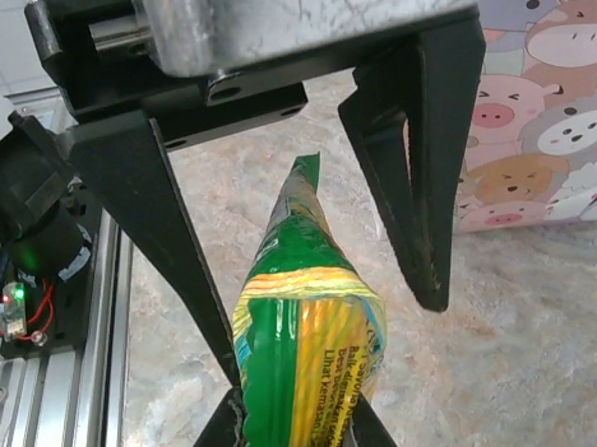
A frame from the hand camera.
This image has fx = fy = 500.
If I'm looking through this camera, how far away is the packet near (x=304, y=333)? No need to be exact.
roughly 7 cm
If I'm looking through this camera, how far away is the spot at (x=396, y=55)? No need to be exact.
roughly 13 cm
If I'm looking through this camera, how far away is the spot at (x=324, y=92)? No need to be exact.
roughly 61 cm
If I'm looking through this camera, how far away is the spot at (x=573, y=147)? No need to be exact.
roughly 35 cm
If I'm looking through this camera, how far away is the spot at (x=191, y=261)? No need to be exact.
roughly 12 cm
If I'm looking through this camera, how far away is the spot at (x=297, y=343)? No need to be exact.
roughly 7 cm
